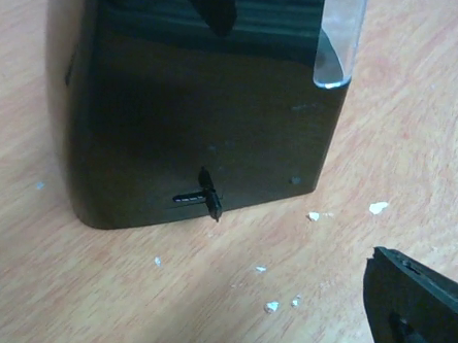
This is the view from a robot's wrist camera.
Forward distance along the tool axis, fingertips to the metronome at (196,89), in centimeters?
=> Approximately 4.0 cm.
